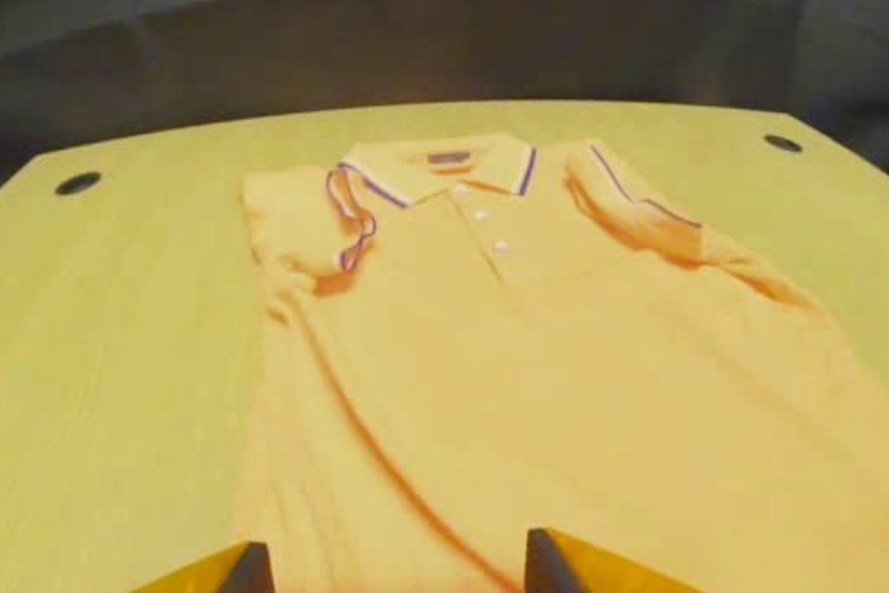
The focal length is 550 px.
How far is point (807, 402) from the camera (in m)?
0.232
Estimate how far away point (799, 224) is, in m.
0.386
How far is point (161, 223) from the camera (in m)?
0.446
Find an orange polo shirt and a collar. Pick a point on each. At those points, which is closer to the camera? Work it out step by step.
Orange polo shirt: at (551, 363), depth ~ 27.8 cm
Collar: at (414, 166), depth ~ 47.0 cm
Depths: 27.8 < 47.0
Closer: orange polo shirt
